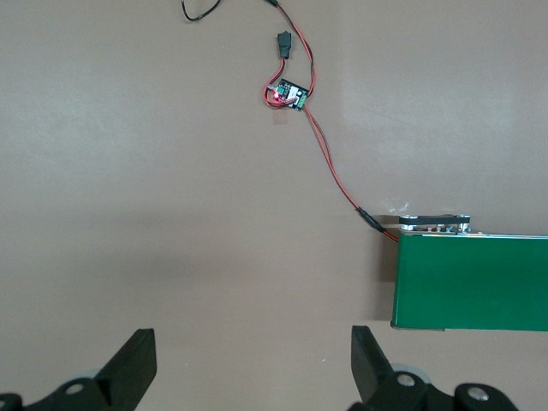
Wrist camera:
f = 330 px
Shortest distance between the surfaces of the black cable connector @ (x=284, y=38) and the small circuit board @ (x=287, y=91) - 0.03 m
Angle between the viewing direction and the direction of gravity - 7°
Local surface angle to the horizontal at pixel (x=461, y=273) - 1°
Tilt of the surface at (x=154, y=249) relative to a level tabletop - 0°
